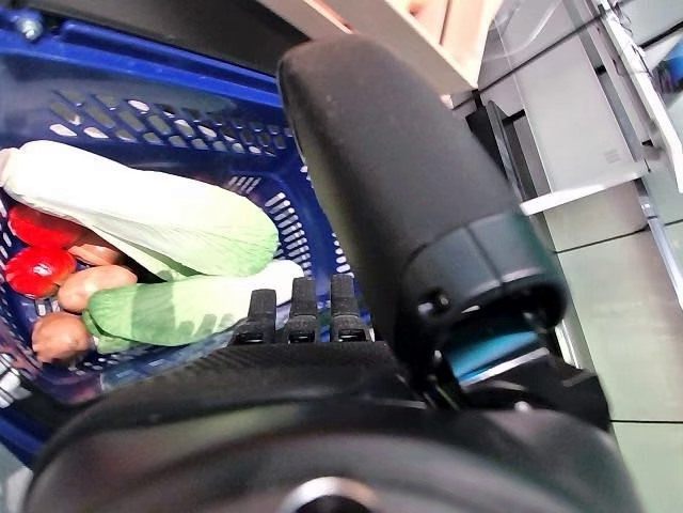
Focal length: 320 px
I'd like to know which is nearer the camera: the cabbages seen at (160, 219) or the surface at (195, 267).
The cabbages seen at (160, 219) is nearer the lens.
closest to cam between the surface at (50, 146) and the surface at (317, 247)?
The surface at (50, 146), it seems.
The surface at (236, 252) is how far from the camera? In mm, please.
It's roughly 441 mm from the lens.
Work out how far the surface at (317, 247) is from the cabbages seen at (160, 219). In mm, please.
I'd say 249 mm.
